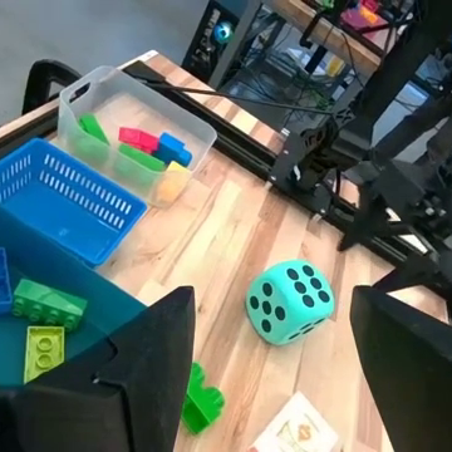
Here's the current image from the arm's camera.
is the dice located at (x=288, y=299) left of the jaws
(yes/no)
No
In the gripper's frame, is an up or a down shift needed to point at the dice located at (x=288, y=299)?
You'd move down.
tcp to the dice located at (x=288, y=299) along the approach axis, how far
31.8 centimeters from the fingertips.
